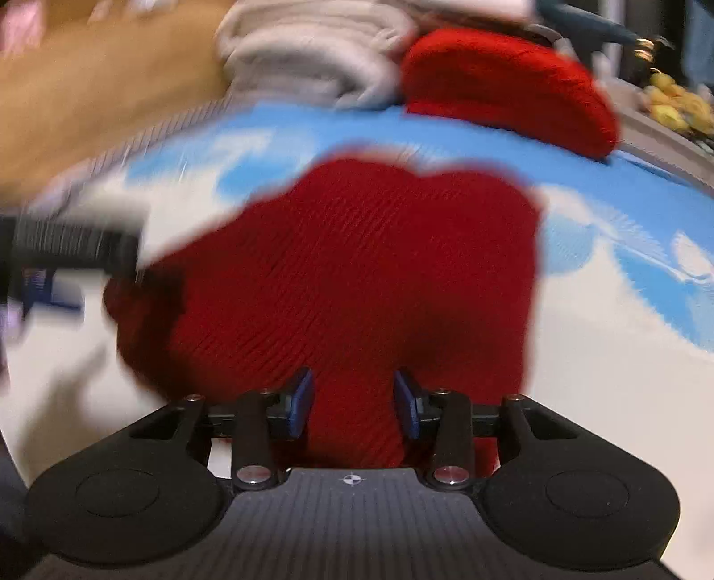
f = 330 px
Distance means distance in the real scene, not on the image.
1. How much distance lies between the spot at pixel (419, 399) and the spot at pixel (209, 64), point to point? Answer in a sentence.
A straight line from the spot at pixel (419, 399) to the spot at pixel (209, 64) would be 120.1 cm long.
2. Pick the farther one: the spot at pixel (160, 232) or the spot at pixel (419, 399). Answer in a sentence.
Comparing how far the spot at pixel (160, 232) and the spot at pixel (419, 399) are from the camera, the farther is the spot at pixel (160, 232).
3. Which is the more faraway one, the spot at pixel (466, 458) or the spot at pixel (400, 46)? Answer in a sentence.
Between the spot at pixel (400, 46) and the spot at pixel (466, 458), the one that lies farther from the camera is the spot at pixel (400, 46).
